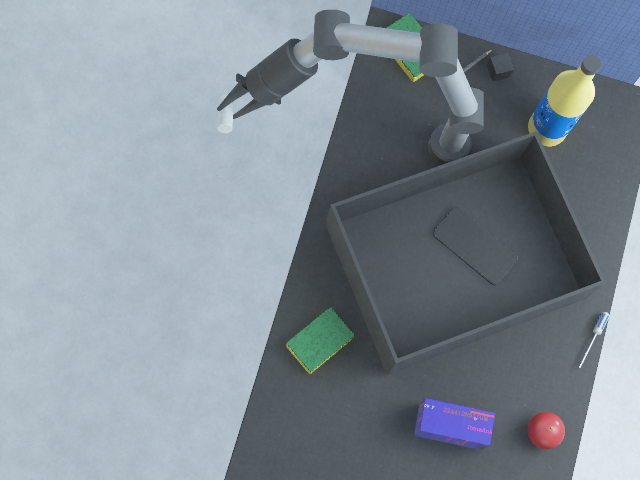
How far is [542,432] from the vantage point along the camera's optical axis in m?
2.151

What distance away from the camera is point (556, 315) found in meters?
2.269

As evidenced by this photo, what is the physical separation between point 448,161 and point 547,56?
22.26 inches

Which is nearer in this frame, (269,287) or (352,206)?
(352,206)

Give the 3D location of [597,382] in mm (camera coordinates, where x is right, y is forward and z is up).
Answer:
(673, 3010, -345)

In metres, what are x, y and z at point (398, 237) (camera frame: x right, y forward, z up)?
(0.144, 2.285, 0.005)

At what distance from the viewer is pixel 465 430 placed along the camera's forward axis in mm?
2129

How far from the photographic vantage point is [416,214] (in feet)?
7.544

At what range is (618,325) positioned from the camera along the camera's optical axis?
10.015ft

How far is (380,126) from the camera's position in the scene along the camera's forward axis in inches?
92.33

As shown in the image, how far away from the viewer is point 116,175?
3.065 meters

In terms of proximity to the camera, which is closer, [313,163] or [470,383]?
[470,383]

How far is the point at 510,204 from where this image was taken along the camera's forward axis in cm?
231.8

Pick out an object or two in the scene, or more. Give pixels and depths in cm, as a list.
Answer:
- block (500, 67): 235.6 cm
- sponge (320, 340): 219.7 cm

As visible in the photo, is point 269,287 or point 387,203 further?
point 269,287

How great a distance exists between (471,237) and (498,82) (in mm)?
321

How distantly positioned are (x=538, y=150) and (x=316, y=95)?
102.6 cm

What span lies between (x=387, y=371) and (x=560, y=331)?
331mm
